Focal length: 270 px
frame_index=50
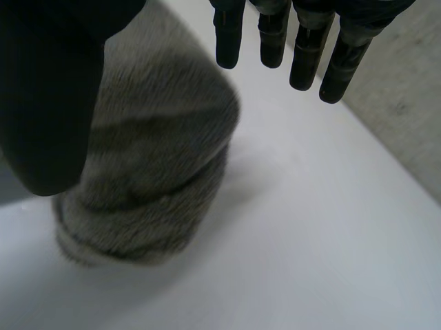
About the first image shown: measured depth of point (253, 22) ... 23.9in
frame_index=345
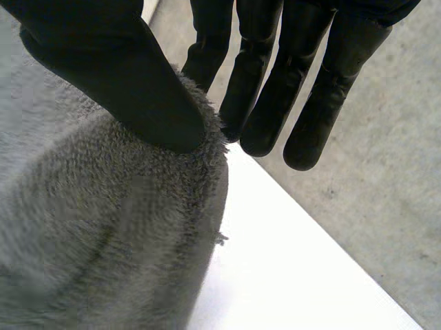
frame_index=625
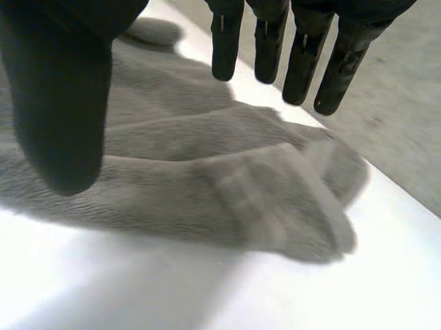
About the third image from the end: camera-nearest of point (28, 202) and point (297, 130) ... Point (28, 202)
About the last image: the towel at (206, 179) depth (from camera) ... 8.8in
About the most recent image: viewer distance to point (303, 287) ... 8.6in
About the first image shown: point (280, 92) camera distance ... 17.7in
